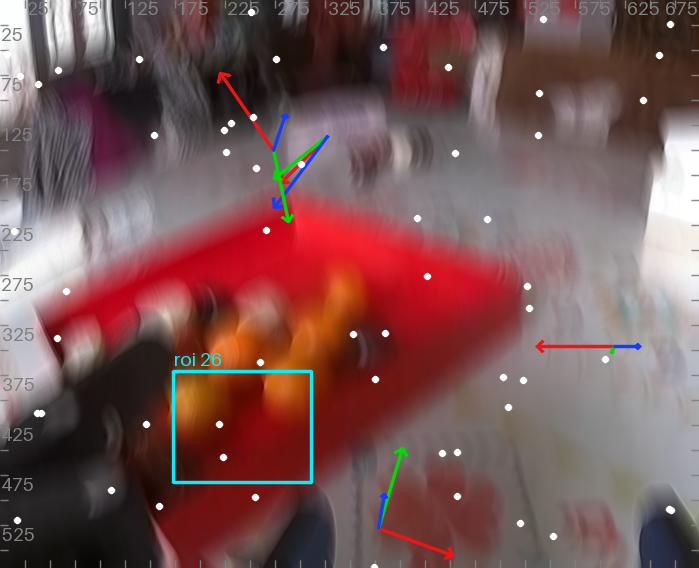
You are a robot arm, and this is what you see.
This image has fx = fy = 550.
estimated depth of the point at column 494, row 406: 26.2 cm
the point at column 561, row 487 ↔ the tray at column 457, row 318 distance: 9.9 cm
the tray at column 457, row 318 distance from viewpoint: 27.0 cm
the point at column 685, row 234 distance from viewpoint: 40.3 cm
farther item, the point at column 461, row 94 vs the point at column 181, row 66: the point at column 181, row 66
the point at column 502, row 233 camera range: 44.0 cm
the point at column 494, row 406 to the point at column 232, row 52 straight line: 390.5 cm
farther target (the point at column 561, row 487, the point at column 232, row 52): the point at column 232, row 52
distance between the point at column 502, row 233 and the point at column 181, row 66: 446.0 cm
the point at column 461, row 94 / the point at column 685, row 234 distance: 256.1 cm
